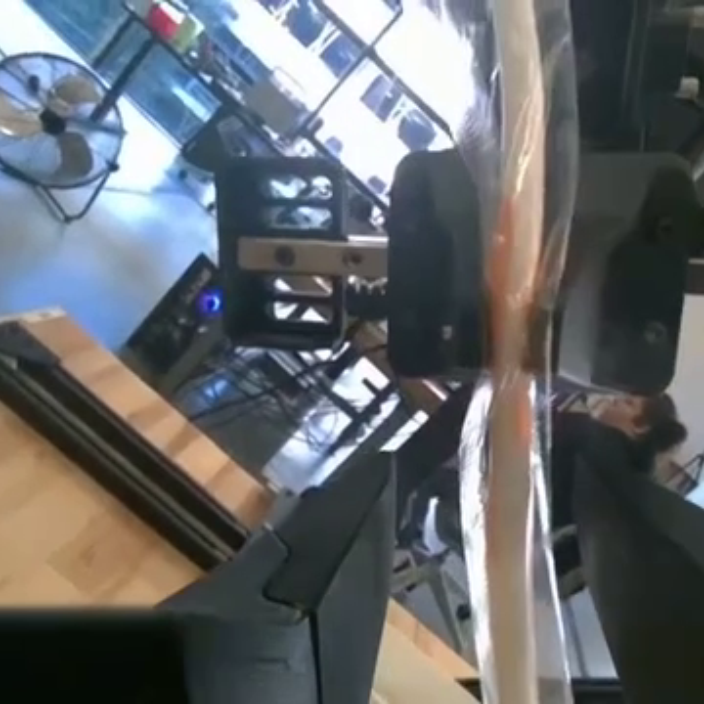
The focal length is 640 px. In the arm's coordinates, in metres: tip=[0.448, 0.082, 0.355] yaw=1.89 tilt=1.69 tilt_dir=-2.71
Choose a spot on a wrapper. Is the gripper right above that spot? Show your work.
Wrapper: at (513, 589)
Going straight down, the gripper lands at: (490, 475)
Error right in the picture ≈ 0.016 m
Error up in the picture ≈ -0.003 m
Picture right, in the arm's axes = (cos(yaw), sin(yaw)) = (cos(1.89), sin(1.89)) = (-0.314, 0.949)
Picture up, in the arm's axes = (-sin(yaw), cos(yaw)) = (-0.949, -0.314)
Move = error right × picture right + error up × picture up = 0.016 × (-0.314, 0.949) + (-0.003) × (-0.949, -0.314) = (-0.002, 0.016) m
Target = tip + move = (0.448, 0.082) + (-0.002, 0.016) = (0.446, 0.098) m
Length of the move = √((-0.002)² + 0.016²) = 0.016 m
Lined up (within 0.02 m)? 0.016 < 0.02, so yes
